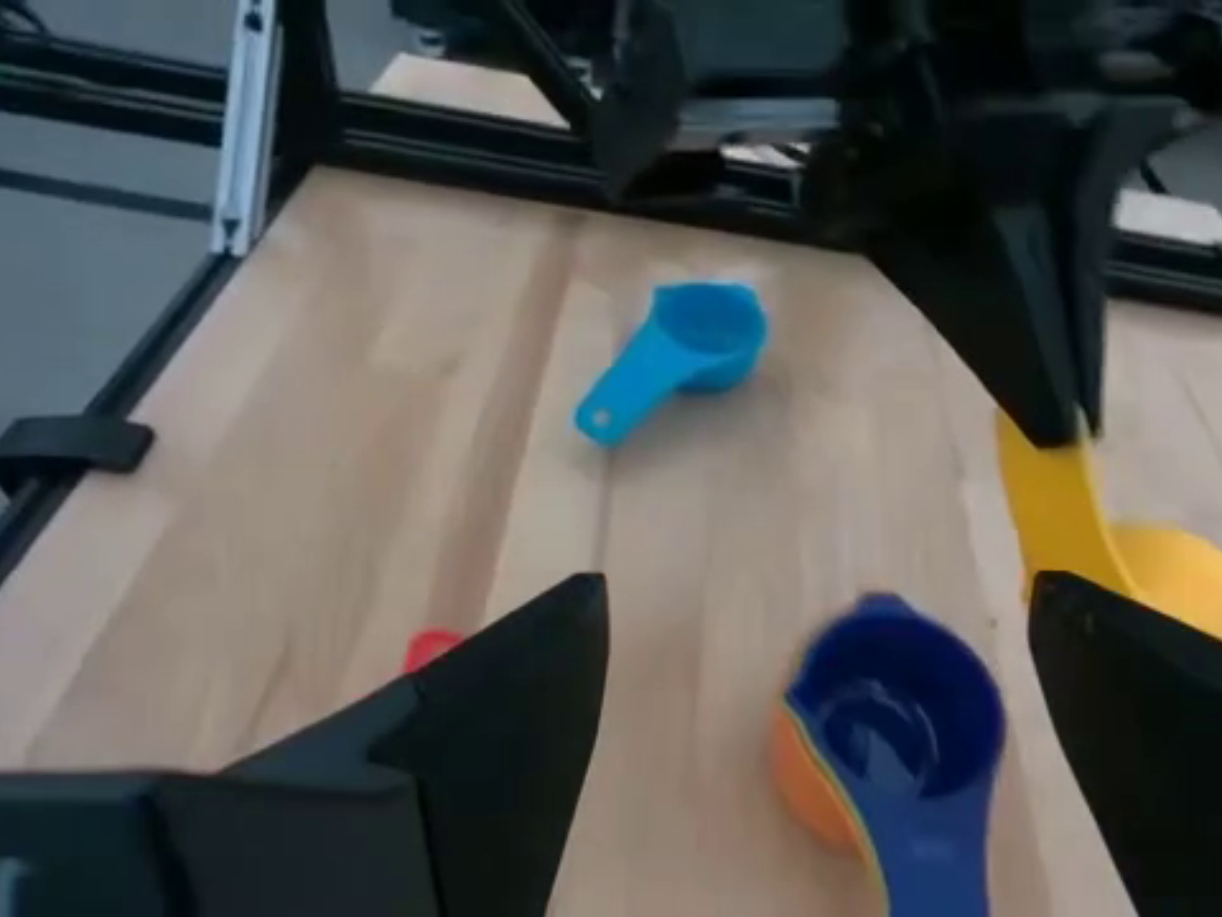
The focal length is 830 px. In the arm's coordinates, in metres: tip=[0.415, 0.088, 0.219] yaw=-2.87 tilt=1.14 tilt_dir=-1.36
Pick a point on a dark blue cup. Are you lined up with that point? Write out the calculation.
Dark blue cup: pixel (887, 722)
Going straight down, the gripper lands: below the picture
Gap right in the picture ~ 0.076 m
Gap up in the picture ~ 0.092 m
Picture right, in the arm's axes = (cos(yaw), sin(yaw)) = (cos(-2.87), sin(-2.87)) = (-0.963, -0.268)
Picture up, in the arm's axes = (-sin(yaw), cos(yaw)) = (0.268, -0.963)
Move = gap right * picture right + gap up * picture up = 0.076 * (-0.963, -0.268) + 0.092 * (0.268, -0.963) = (-0.049, -0.109) m
Target = tip + move = (0.415, 0.088) + (-0.049, -0.109) = (0.366, -0.021) m
Distance to move = sqrt((-0.049)**2 + (-0.109)**2) = 0.120 m
Lined up (within 0.02 m)? 0.120 >= 0.02, so no
